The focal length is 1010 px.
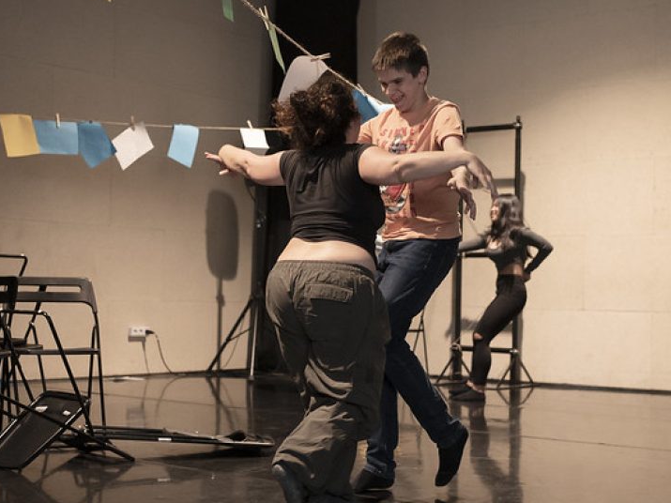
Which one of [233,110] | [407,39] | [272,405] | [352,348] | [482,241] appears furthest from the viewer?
[233,110]

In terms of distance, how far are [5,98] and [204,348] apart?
251 centimetres

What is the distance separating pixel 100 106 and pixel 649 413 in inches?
168

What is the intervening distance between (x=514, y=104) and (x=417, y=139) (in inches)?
191

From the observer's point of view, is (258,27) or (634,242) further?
(258,27)

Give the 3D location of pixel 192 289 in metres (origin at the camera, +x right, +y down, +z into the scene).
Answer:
(-1.12, 0.30, 8.00)

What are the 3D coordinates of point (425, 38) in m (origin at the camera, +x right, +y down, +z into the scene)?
(0.75, -1.77, 8.45)

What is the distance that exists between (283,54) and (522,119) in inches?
82.9

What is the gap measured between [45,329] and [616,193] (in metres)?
4.14

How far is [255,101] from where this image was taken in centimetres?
845

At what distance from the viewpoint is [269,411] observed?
211 inches

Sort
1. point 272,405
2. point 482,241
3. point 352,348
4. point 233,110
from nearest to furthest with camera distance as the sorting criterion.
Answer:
1. point 352,348
2. point 272,405
3. point 482,241
4. point 233,110

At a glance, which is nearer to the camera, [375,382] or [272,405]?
[375,382]

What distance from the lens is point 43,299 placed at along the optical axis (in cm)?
408

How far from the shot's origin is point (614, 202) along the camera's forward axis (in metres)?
7.36

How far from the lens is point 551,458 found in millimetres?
3908

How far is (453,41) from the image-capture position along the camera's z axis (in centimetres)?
825

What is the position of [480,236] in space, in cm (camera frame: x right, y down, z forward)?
(100, -10, 699)

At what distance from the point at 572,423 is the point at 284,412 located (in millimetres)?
1488

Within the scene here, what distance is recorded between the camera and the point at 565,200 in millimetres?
7602

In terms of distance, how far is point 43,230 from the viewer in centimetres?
694

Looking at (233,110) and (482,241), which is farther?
(233,110)

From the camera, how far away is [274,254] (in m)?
8.30
